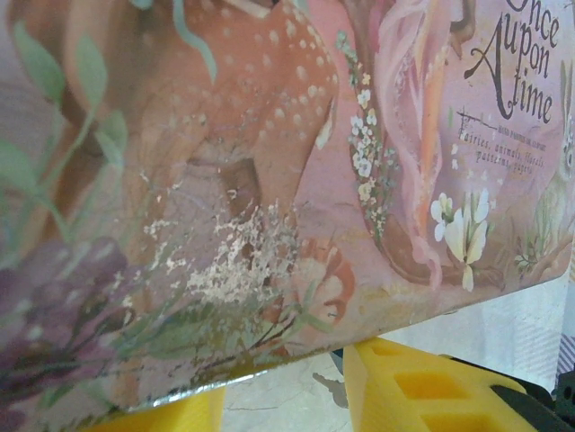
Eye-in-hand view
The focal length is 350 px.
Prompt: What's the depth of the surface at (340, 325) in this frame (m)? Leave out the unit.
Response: 0.073

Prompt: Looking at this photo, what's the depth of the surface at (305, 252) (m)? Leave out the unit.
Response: 0.065

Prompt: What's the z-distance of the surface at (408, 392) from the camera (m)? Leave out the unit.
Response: 0.070

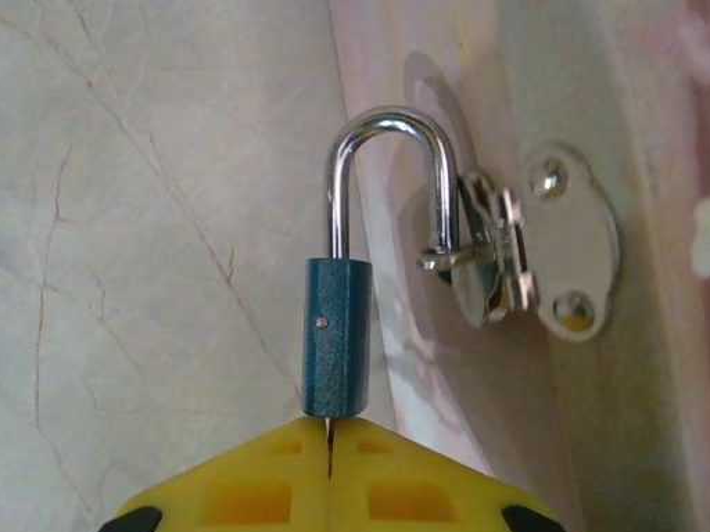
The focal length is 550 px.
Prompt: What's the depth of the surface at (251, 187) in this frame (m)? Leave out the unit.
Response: 0.129

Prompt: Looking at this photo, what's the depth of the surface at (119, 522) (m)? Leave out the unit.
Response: 0.062

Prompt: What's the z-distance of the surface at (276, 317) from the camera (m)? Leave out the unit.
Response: 0.131

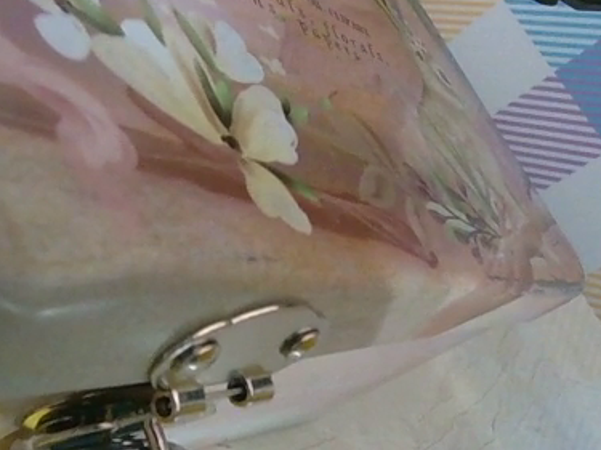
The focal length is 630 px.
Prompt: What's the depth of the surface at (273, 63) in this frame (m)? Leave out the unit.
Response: 0.086

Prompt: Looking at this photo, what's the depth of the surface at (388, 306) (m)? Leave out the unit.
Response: 0.082

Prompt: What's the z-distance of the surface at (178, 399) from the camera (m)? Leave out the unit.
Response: 0.068

